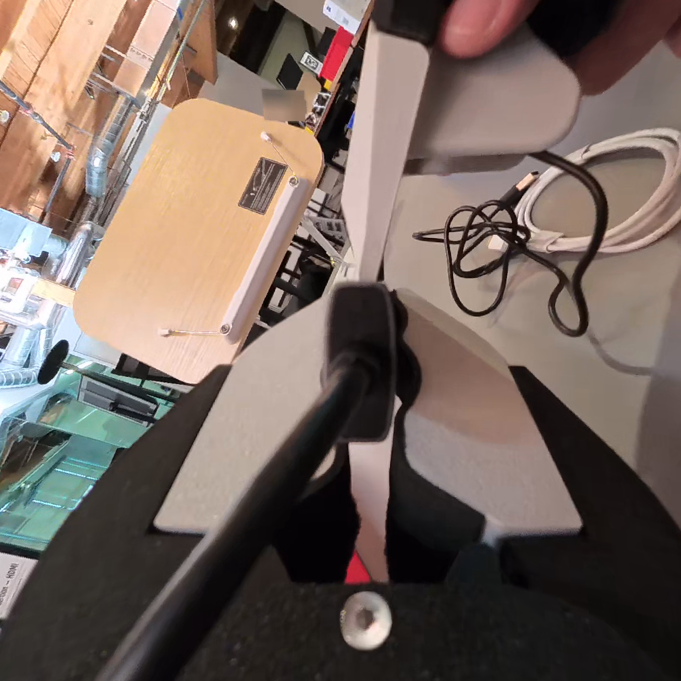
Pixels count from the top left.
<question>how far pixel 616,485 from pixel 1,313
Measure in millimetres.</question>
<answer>roughly 5778 millimetres</answer>
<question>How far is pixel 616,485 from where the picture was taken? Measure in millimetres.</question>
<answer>Close to 66 millimetres.</answer>
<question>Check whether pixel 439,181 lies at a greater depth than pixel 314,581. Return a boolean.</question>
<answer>true</answer>
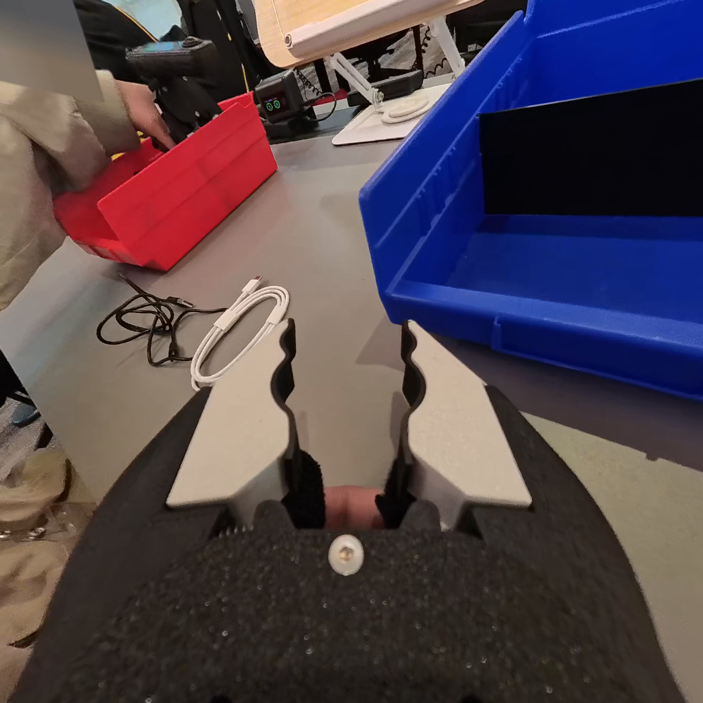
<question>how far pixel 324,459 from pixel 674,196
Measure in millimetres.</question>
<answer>roughly 271 millimetres</answer>
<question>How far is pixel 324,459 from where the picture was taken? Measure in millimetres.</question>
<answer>Close to 176 millimetres.</answer>
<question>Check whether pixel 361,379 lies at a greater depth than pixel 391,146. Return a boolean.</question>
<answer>false</answer>
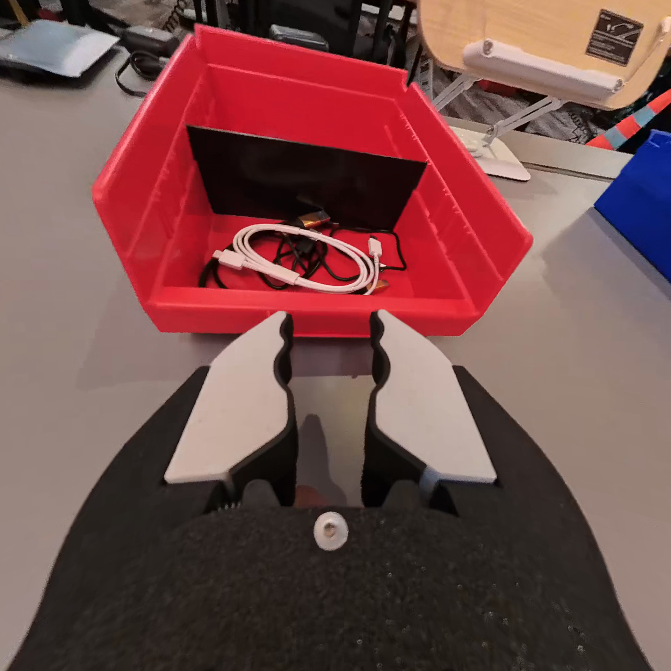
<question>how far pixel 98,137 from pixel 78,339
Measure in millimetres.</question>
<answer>roughly 271 millimetres</answer>
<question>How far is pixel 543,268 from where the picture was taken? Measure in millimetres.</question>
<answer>Close to 330 millimetres.</answer>
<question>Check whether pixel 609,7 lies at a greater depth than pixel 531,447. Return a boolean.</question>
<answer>true</answer>
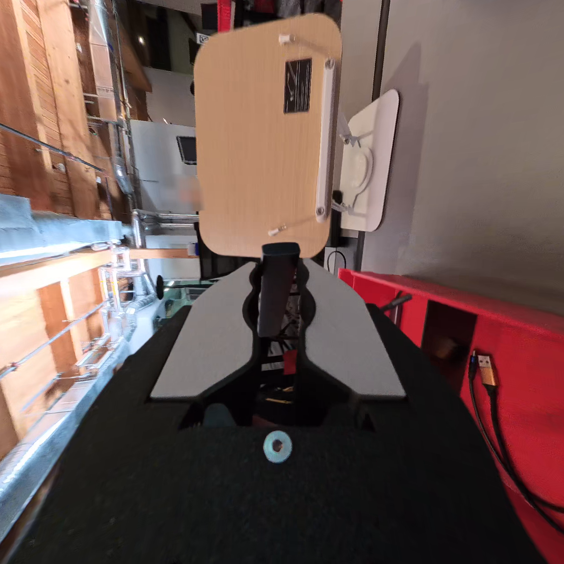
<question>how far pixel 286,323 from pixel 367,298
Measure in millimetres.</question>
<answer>roughly 2974 millimetres</answer>
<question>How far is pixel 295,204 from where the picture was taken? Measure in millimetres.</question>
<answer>Close to 383 millimetres.</answer>
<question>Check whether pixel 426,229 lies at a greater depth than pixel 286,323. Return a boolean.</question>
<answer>false</answer>
